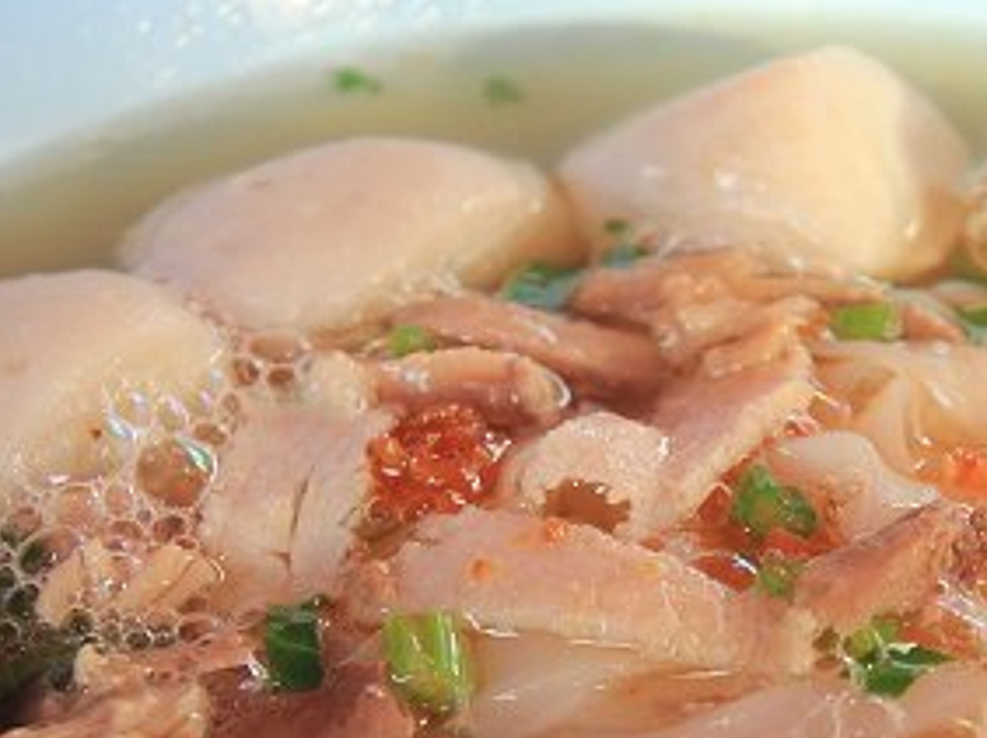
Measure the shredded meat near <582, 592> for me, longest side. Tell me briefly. around 3.2 centimetres
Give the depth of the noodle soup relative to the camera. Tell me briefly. About 20.5 centimetres.
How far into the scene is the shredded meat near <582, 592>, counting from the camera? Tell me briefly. That's 20.7 centimetres.
